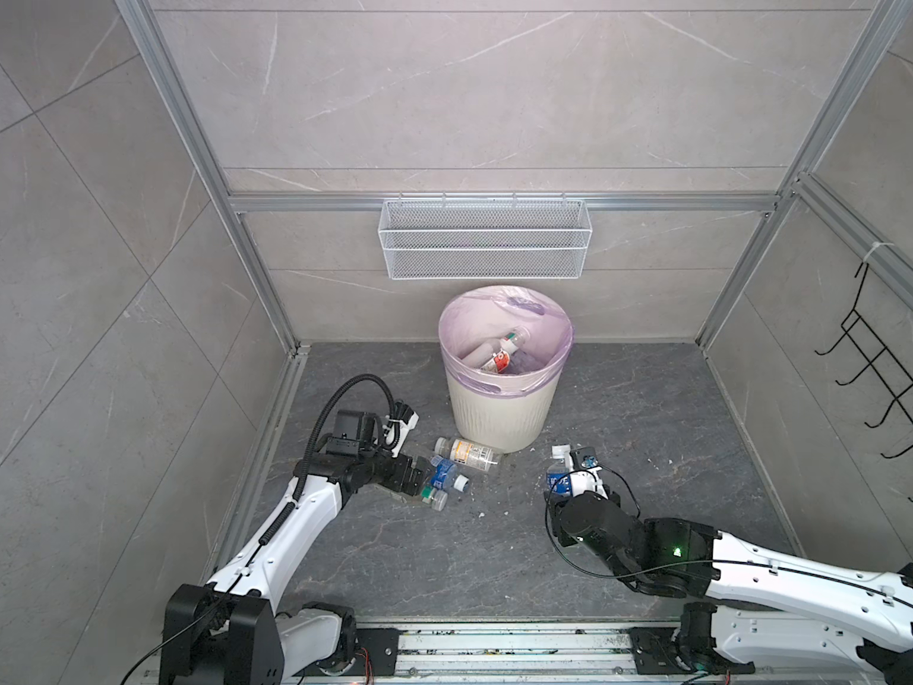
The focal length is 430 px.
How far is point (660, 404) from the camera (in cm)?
110.0
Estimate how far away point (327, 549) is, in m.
0.870
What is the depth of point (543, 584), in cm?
82.6
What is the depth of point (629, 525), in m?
0.532
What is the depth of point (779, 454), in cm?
98.9
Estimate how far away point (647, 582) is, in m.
0.517
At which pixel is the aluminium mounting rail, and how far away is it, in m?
(578, 650), 0.765 m
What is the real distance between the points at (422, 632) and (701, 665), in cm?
45.7
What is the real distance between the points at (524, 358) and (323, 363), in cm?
56.8
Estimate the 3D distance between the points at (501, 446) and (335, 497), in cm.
47.6
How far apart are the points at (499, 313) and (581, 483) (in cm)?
44.7
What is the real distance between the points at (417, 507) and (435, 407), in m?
0.270
